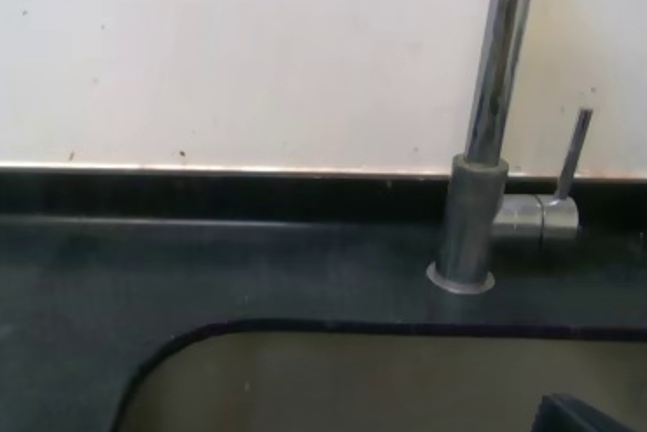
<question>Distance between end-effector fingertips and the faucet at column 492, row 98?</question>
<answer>About 333 millimetres</answer>
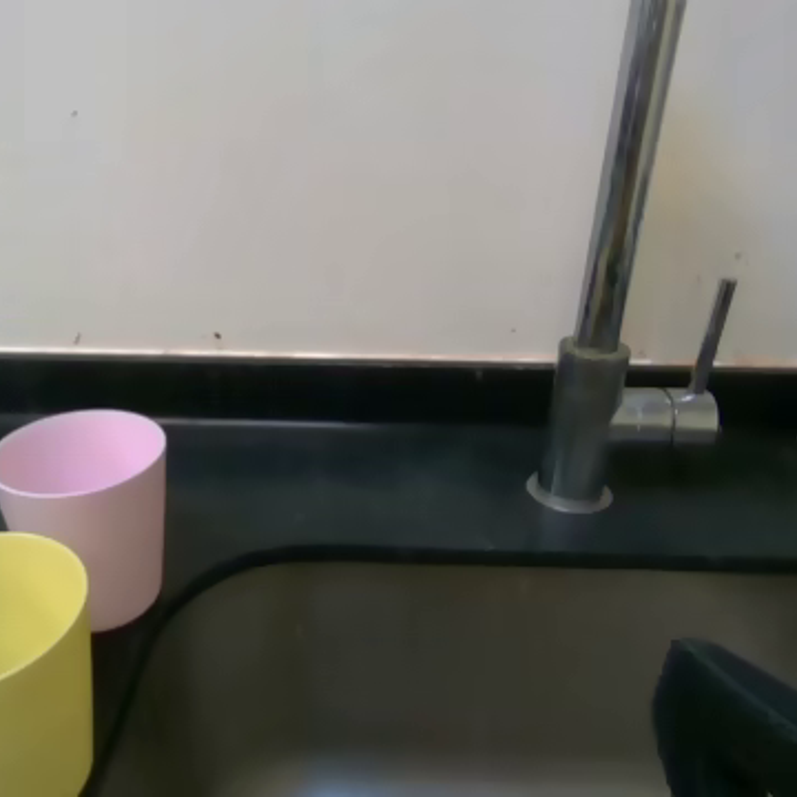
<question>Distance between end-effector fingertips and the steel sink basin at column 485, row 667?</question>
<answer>About 279 millimetres</answer>
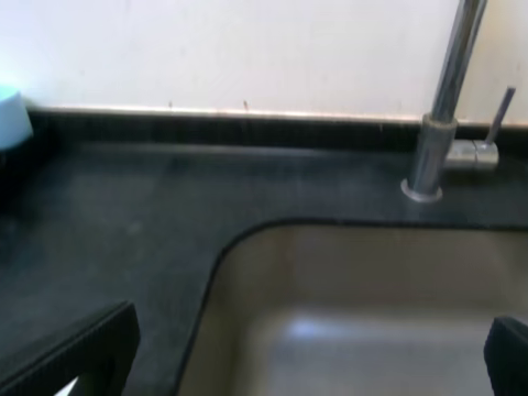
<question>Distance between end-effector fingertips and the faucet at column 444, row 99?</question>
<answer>About 328 millimetres</answer>
